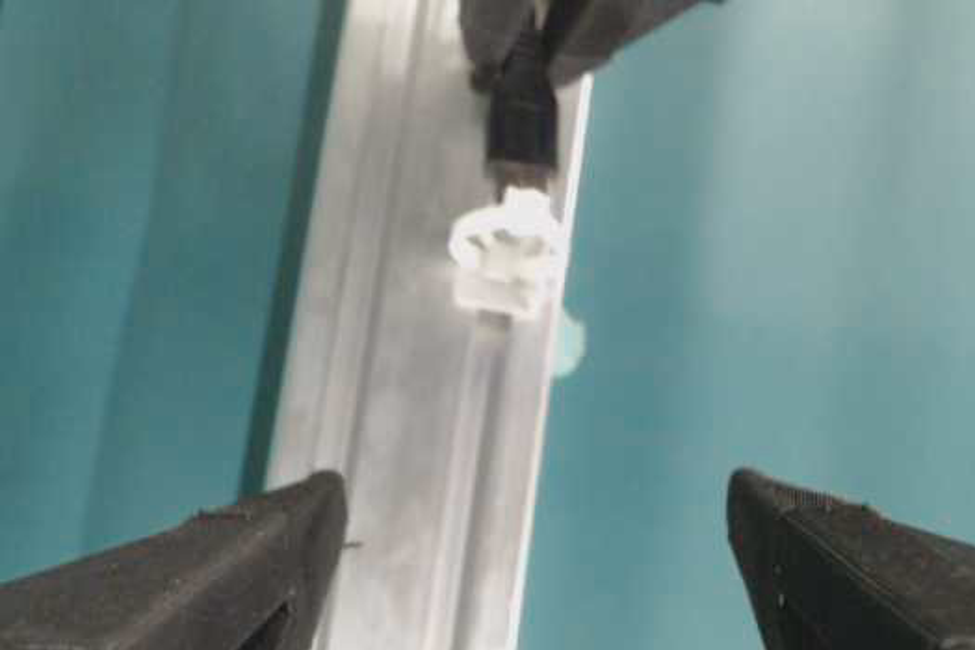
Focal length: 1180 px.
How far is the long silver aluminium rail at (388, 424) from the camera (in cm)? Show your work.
Physical size ≈ 6.0 cm
Endpoints: (279, 410), (541, 444)
Apparent size = √((541 - 279)² + (444 - 410)²) = 264 px
Depth = focal length · physical size / apparent size = 1180 · 6.0 / 264 = 26.8 cm
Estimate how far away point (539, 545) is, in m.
0.291
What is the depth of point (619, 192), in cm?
30.9
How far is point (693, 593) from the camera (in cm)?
29.4
